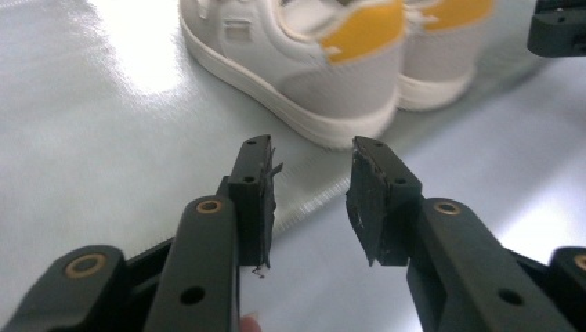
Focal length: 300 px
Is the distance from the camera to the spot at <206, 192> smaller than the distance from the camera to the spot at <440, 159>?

yes

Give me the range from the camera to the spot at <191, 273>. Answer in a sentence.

The picture puts the spot at <191, 273> at a depth of 5.5 cm.

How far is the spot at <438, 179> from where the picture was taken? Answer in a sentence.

The depth of the spot at <438, 179> is 16.1 cm.

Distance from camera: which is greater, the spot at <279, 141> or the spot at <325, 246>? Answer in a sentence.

Comparing the spot at <279, 141> with the spot at <325, 246>, the object at greater depth is the spot at <279, 141>.

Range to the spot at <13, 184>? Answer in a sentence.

The spot at <13, 184> has a depth from the camera of 13.8 cm.

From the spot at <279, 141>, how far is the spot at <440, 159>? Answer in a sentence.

Between the spot at <279, 141> and the spot at <440, 159>, the distance is 9.1 cm.

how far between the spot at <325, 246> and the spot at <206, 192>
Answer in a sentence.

The estimated distance from the spot at <206, 192> to the spot at <325, 246> is 6.1 cm.

